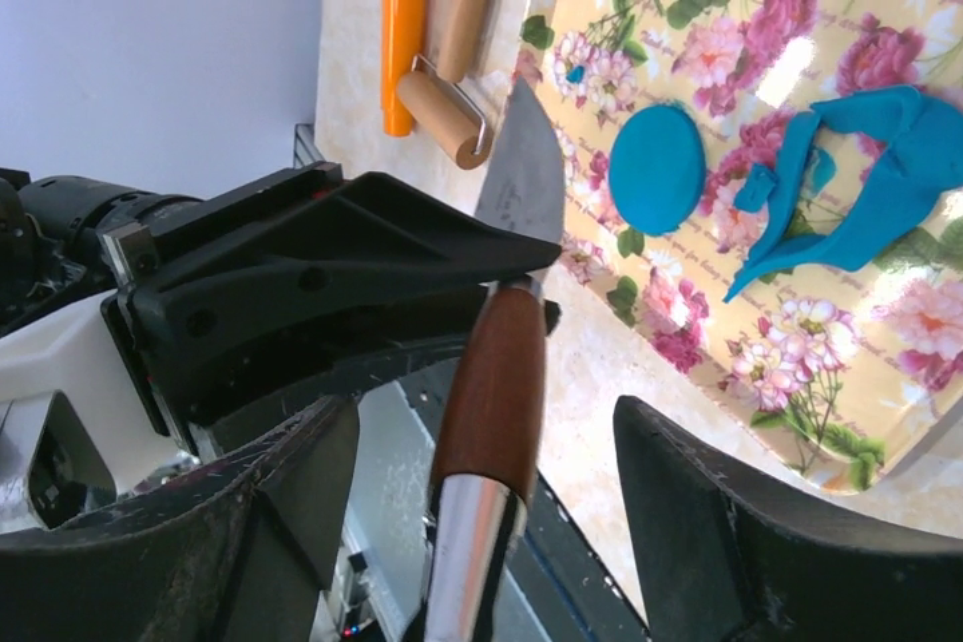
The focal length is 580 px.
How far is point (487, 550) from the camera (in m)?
0.12
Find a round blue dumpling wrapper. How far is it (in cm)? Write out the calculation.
Pixel: (657, 167)
Opposite edges: (656, 106), (656, 234)
Size in the image = 234 − 106 = 128 px
True size ≈ 6.6 cm
Depth = focal length × true size ÷ size in the image = 580 × 6.6 ÷ 128 = 29.9 cm
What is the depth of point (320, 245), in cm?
18.1
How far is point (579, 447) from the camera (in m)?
0.42
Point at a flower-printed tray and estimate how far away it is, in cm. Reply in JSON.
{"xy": [837, 357], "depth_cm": 24.9}
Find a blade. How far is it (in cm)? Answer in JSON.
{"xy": [519, 207], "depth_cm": 21.6}
